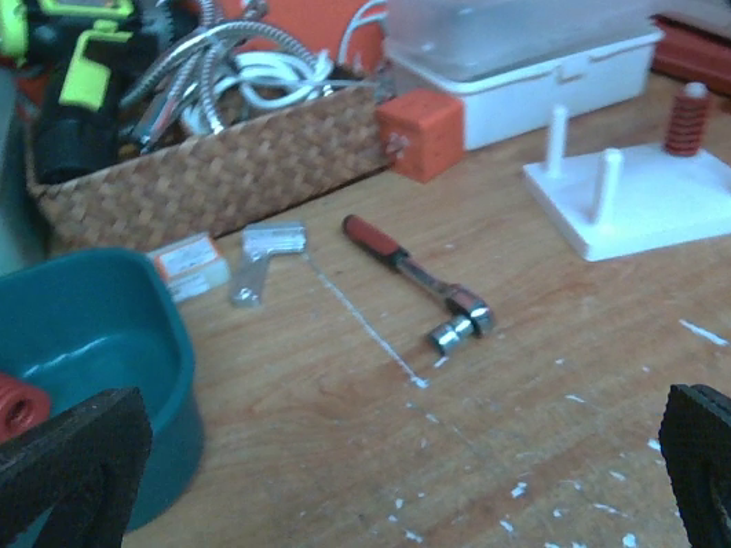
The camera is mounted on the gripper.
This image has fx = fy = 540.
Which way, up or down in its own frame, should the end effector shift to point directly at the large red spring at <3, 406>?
Go down.
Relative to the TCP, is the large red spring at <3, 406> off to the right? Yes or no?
No
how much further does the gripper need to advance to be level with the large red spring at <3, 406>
0.129 m or so.
